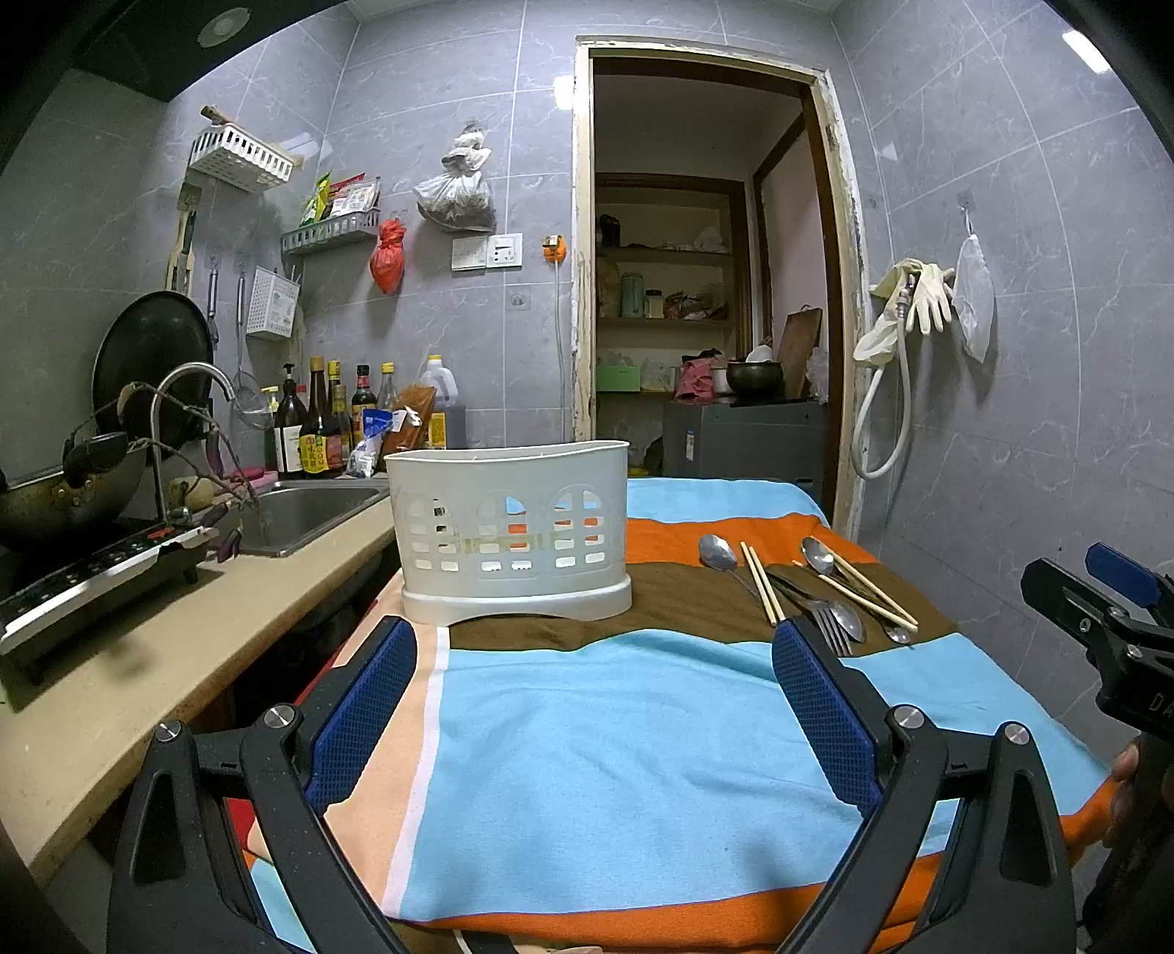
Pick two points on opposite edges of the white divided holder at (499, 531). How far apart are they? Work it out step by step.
True span ~ 17.3 cm
Edges: (397, 541), (625, 528)
Apparent span = sqrt((625 - 397)**2 + (541 - 528)**2) = 228 px
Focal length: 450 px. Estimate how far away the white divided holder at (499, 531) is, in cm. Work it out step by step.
Depth = focal length * true span / apparent span = 450 * 17.3 / 228 = 34.1 cm
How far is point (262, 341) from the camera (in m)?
0.816
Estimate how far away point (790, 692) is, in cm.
9.7
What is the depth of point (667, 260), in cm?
215.5
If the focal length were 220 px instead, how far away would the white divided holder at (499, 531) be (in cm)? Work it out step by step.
Depth = focal length * true span / apparent span = 220 * 17.3 / 228 = 16.7 cm
